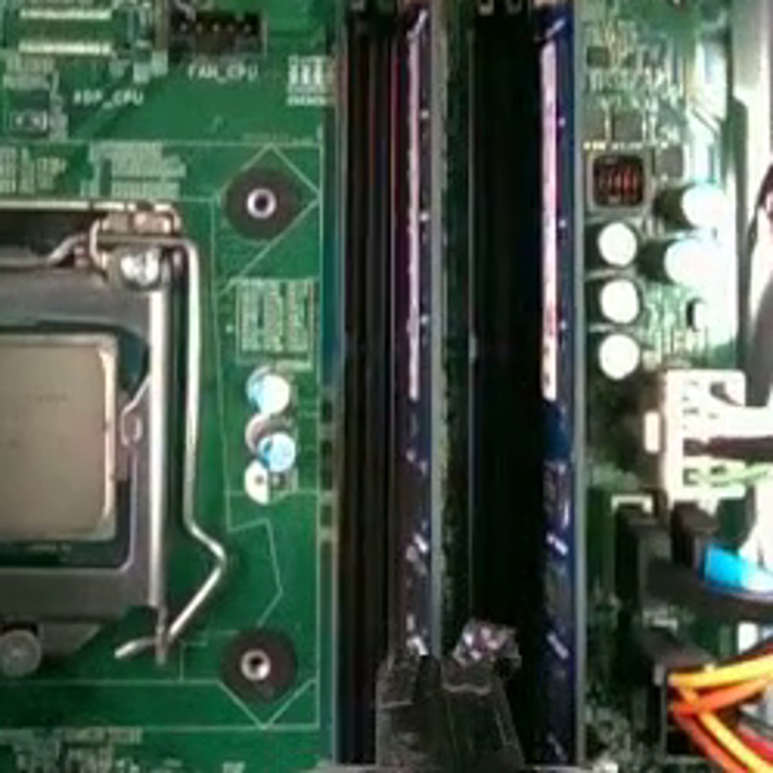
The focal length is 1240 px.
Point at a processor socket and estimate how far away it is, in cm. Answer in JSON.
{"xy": [20, 454], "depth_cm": 19.4}
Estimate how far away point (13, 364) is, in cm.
19.5
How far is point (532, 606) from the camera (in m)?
0.20
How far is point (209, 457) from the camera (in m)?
0.20
